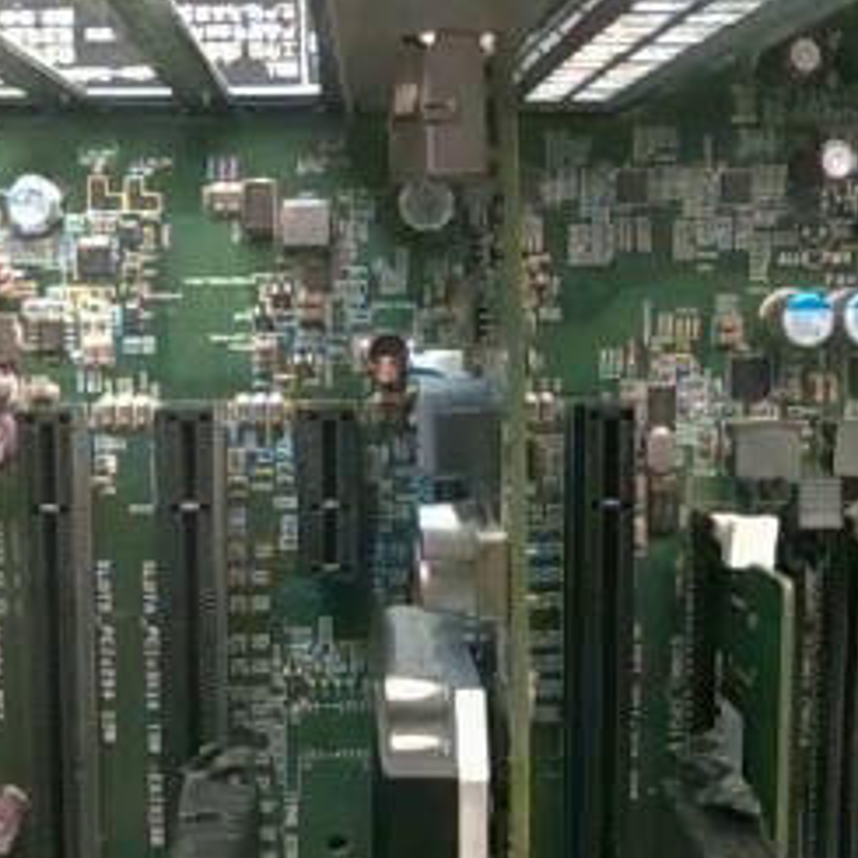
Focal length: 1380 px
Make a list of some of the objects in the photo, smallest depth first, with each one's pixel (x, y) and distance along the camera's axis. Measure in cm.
1. black PCIe slot: [330, 481], 20.5 cm
2. black PCIe slot: [187, 439], 20.6 cm

